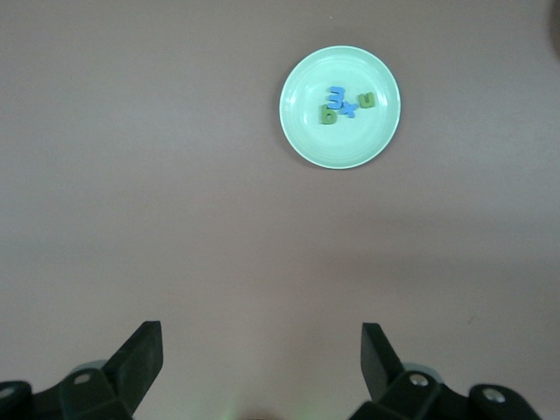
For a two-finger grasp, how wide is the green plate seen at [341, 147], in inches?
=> 8 in.
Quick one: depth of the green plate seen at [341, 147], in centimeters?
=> 59 cm.
